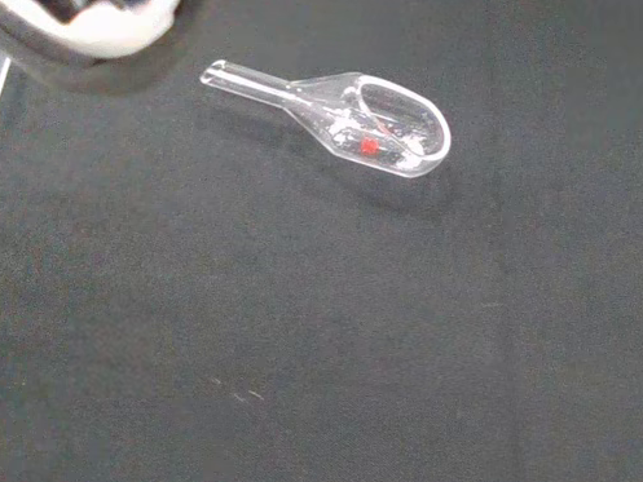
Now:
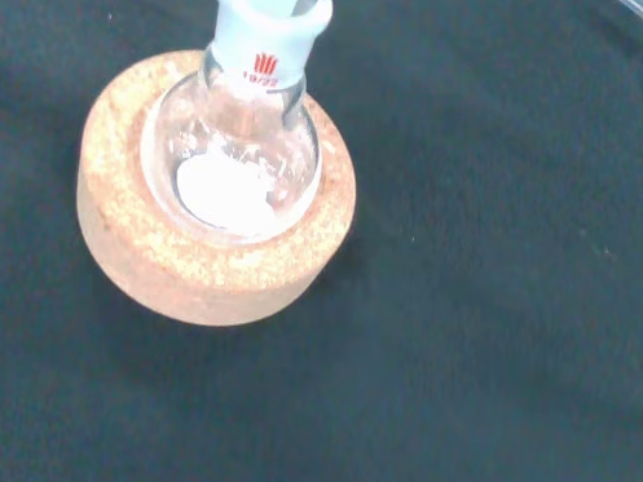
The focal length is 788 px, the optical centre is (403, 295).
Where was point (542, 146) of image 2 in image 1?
[158, 293]
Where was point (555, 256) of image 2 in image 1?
[182, 422]
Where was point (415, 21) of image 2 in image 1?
out of view
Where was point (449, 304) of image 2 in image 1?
out of view
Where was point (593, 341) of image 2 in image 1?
out of view
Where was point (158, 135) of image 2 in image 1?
out of view
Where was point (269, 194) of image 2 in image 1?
out of view
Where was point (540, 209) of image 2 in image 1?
[158, 372]
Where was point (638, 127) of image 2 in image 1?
[288, 227]
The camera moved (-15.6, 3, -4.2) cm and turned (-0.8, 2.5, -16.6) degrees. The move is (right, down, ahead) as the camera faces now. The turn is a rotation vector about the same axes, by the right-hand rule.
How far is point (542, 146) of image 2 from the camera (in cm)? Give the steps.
Same point in image 1: (158, 293)
Lens distortion: small
With the camera's turn undone = (158, 293) rotated by (0.8, -2.5, 16.6) degrees = (133, 206)
Shift in x = 133 - 542 = -409 px
Pixels from centre = 133 - 403 = -270 px
Depth = (focal length * move right - pixels from centre * move ahead) / shift = (788 * (-15.6) - (-270) * (-4.2)) / (-409) = (-12292.8 - 1134) / (-409) = -13426.8 / (-409) = 32.8 cm
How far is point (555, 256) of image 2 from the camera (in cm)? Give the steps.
Same point in image 1: (182, 422)
Lens distortion: small
With the camera's turn undone = (182, 422) rotated by (0.8, -2.5, 16.6) degrees = (119, 338)
Shift in x = 119 - 555 = -436 px
Pixels from centre = 119 - 403 = -284 px
Depth = (focal length * move right - pixels from centre * move ahead) / shift = (788 * (-15.6) - (-284) * (-4.2)) / (-436) = (-12292.8 - 1192.8) / (-436) = -13485.6 / (-436) = 30.9 cm
